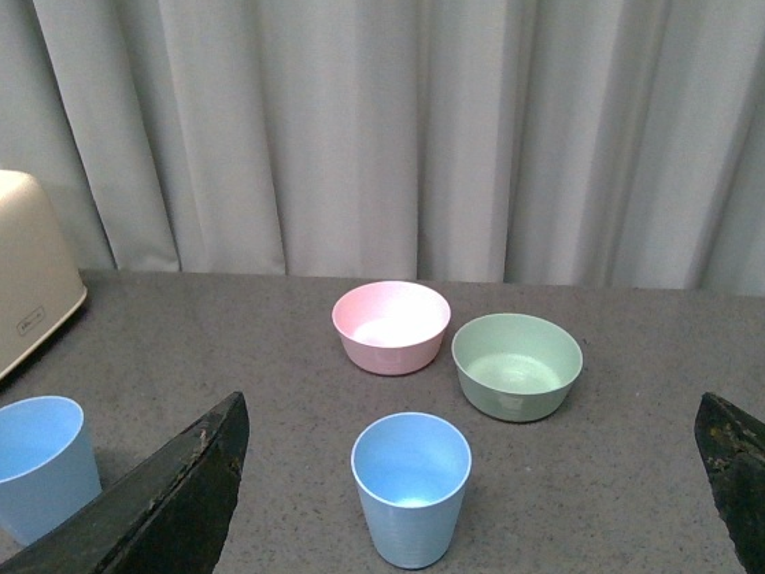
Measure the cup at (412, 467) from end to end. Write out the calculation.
Real size ~ 9.9 cm
Edges: (398, 413), (437, 560)
Apparent size = sqrt((437 - 398)**2 + (560 - 413)**2) = 152 px
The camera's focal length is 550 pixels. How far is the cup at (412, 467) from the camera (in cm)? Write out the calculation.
Distance = focal length * real size / apparent size = 550 * 9.9 / 152 = 35.8 cm
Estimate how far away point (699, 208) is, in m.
0.65
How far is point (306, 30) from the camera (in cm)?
56.6
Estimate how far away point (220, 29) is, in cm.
55.1
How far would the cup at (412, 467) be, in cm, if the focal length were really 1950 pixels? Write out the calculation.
Distance = focal length * real size / apparent size = 1950 * 9.9 / 152 = 127.0 cm
